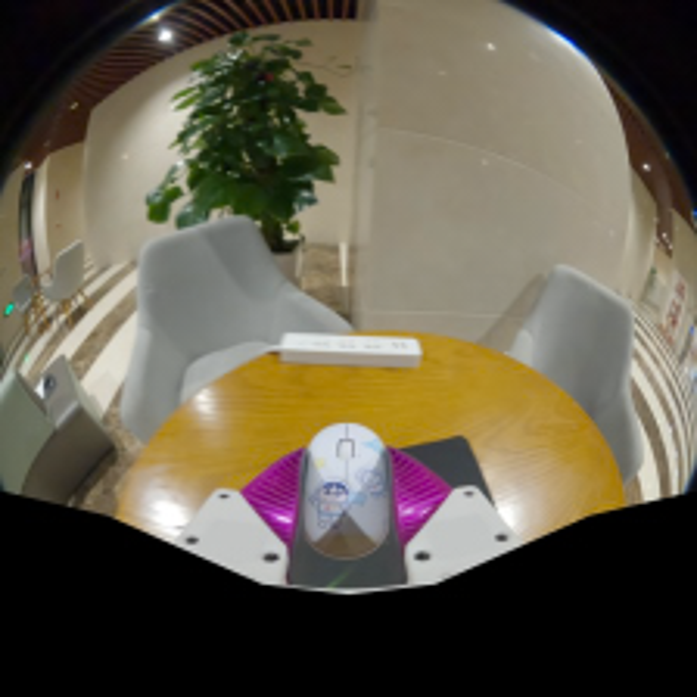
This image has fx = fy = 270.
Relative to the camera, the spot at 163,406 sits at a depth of 62.9 centimeters.
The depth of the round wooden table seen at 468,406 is 39.9 centimeters.
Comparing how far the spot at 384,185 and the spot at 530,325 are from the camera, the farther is the spot at 530,325.
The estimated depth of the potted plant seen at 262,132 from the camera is 84.8 centimeters.
